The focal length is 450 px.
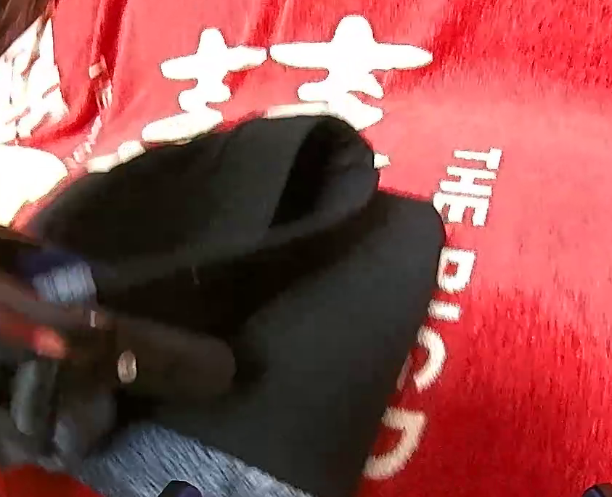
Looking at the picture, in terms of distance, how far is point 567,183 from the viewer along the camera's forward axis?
267mm

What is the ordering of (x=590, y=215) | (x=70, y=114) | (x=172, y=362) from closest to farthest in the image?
(x=172, y=362), (x=590, y=215), (x=70, y=114)

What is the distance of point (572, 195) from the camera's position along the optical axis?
255mm

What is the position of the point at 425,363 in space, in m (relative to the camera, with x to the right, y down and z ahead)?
(0.053, 0.051, 0.190)

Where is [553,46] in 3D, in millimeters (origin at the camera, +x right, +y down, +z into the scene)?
(224, -215, 365)

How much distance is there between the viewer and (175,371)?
0.12 m

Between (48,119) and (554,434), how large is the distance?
0.90 meters

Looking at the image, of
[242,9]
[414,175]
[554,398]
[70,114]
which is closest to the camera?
[554,398]

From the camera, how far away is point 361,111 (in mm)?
403

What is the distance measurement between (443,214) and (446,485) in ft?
0.52

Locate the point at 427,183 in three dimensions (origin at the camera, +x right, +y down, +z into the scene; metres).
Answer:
(0.077, -0.044, 0.286)

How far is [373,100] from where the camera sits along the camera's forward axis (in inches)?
16.60

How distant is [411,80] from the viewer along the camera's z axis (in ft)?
1.41

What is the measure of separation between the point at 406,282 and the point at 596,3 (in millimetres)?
374

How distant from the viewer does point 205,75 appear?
541 mm

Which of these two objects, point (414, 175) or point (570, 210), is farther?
point (414, 175)

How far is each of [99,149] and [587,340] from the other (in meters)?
0.61

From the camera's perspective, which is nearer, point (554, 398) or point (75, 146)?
point (554, 398)

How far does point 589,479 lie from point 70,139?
2.654 ft

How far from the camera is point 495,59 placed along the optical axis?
0.39 meters

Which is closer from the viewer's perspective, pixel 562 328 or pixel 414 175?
pixel 562 328

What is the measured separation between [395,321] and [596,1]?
395 mm

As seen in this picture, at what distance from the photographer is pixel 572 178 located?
27.0 cm
